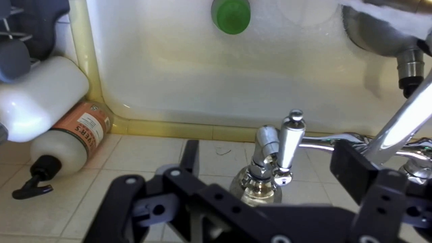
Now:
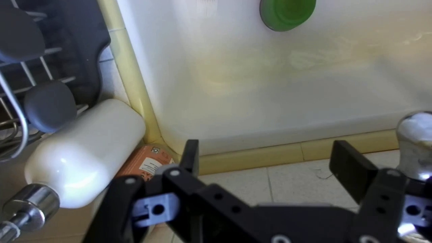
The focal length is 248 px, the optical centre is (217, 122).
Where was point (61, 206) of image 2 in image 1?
[9, 139]
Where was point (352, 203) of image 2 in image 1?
[231, 174]
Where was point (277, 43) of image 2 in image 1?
[221, 39]
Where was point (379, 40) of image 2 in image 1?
[297, 60]
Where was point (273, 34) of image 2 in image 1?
[219, 31]
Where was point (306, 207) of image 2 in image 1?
on the gripper
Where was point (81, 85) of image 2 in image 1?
[35, 39]
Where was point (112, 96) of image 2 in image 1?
[63, 54]
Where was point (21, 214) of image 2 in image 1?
out of view
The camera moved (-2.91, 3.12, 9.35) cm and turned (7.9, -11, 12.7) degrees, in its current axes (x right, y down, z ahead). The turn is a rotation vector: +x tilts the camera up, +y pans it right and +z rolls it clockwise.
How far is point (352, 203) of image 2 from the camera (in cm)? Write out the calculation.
Match in image 1: (231, 174)
Lens distortion: small
Corrected for the turn = (231, 174) rotated by (-7.9, 11, -12.7) degrees = (297, 203)
Shift in x = 297 - 352 = -55 px
Pixels from centre = 297 - 217 = 80 px
Depth = (focal length * move right - pixels from centre * move ahead) / shift = (248 * (-2.91) - 80 * 9.35) / (-55) = (-721.68 - 748) / (-55) = -1469.68 / (-55) = 26.7 cm
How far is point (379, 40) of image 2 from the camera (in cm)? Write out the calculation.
Match in image 1: (297, 60)
Lens distortion: small
Corrected for the turn = (297, 60) rotated by (-7.9, 11, -12.7) degrees = (337, 70)
Shift in x = 337 - 379 = -42 px
Pixels from centre = 337 - 217 = 120 px
Depth = (focal length * move right - pixels from centre * move ahead) / shift = (248 * (-2.91) - 120 * 9.35) / (-42) = (-721.68 - 1122) / (-42) = -1843.68 / (-42) = 43.9 cm
